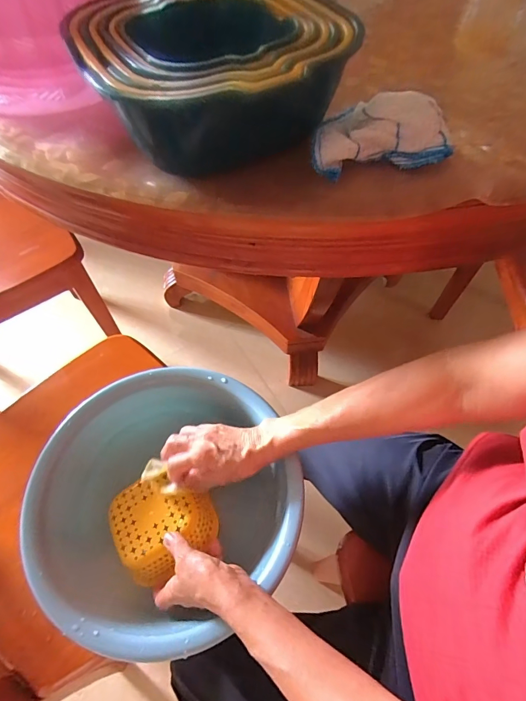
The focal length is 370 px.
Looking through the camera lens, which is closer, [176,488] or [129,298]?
[176,488]

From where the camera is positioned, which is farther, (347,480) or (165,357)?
(165,357)

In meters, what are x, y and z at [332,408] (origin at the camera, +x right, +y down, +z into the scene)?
(0.076, 0.064, 0.406)

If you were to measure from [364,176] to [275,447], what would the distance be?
0.954 ft

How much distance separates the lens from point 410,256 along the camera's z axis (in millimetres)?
376

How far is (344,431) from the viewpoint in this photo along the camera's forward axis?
0.397 m

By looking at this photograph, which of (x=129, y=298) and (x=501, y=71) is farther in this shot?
(x=129, y=298)

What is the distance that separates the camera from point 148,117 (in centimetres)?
31.4

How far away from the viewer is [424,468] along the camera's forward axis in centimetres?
46.7

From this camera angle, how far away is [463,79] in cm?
47.0

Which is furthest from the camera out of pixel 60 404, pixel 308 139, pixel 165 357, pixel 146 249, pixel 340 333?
pixel 340 333

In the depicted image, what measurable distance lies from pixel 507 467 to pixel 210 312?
100.3 centimetres

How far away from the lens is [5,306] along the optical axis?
31.39 inches

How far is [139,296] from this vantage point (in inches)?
51.41

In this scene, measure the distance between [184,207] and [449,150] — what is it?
24.6 cm

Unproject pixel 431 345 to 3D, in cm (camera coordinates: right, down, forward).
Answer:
(60.0, -1.4, 134.8)

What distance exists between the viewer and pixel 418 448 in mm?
491

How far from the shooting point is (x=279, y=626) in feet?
0.989

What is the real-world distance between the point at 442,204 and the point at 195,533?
0.427 meters

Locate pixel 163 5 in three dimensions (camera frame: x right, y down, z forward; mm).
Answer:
(-98, -335, 375)

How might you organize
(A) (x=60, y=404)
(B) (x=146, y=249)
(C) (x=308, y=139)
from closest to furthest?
(C) (x=308, y=139) → (B) (x=146, y=249) → (A) (x=60, y=404)

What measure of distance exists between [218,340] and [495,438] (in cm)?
90.1

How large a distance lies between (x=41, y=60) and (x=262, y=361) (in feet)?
2.878
